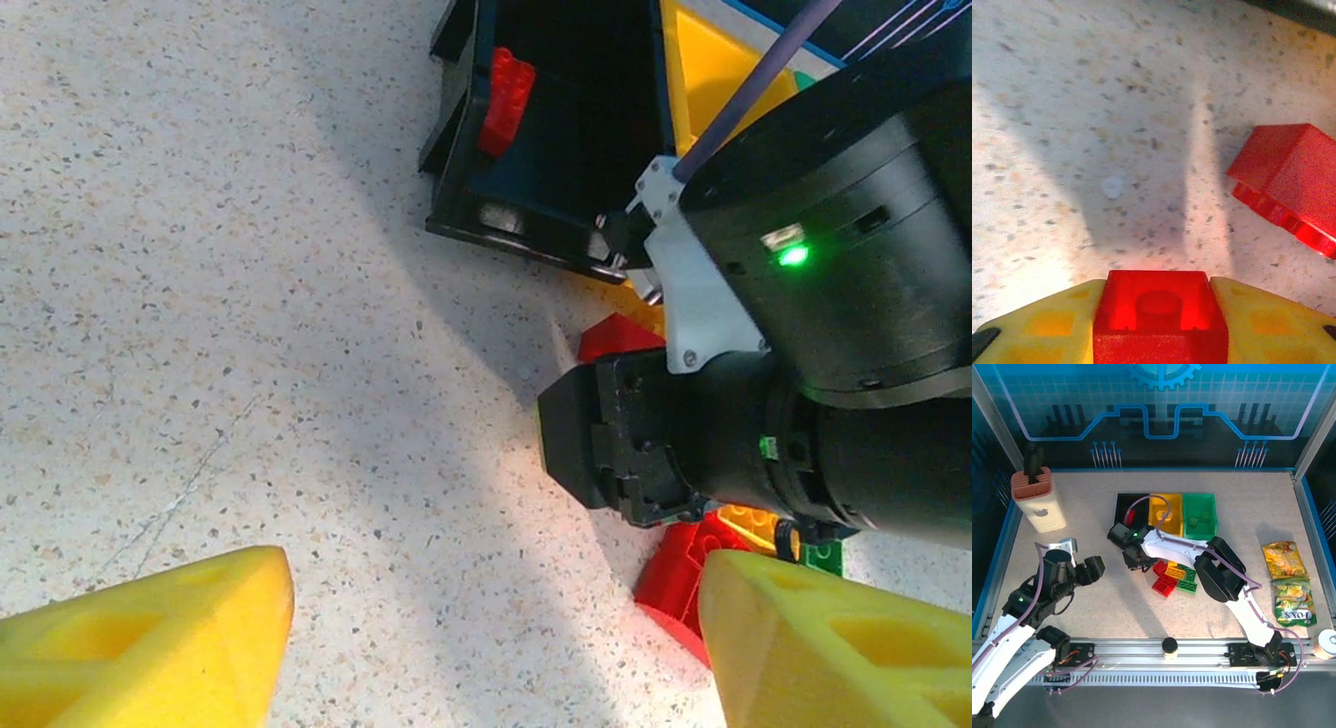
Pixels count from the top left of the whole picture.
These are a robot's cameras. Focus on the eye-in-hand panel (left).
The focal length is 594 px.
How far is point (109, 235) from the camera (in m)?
0.251
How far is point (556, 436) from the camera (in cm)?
25.9
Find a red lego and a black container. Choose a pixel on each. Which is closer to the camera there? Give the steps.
Red lego: pixel (508, 101), depth ~ 34.8 cm
Black container: pixel (567, 145), depth ~ 39.2 cm
Compare the depths: 34.8 < 39.2
Answer: red lego
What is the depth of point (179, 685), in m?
0.063
